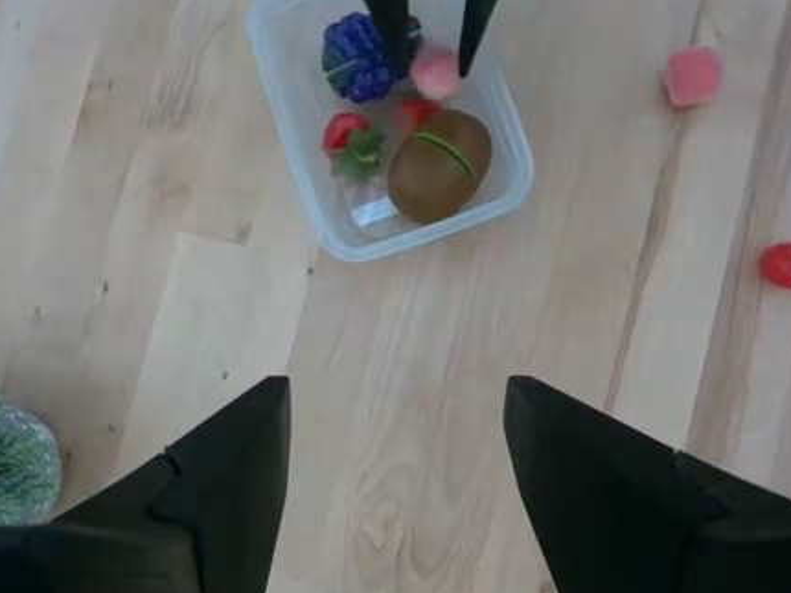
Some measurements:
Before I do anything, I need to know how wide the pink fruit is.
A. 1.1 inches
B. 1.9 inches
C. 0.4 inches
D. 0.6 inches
A
